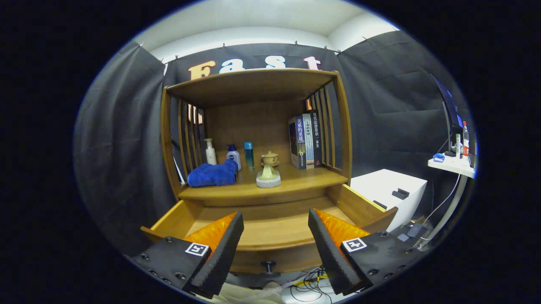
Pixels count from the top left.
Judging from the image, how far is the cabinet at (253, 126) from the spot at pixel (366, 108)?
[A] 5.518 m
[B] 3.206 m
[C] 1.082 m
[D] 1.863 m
C

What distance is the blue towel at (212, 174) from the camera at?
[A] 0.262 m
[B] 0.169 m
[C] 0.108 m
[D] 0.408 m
D

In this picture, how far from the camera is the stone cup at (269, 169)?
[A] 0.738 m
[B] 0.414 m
B

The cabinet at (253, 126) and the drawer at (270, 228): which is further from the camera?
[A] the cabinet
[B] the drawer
A

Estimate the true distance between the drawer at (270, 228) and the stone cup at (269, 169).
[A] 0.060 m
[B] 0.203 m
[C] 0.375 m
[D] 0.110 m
B

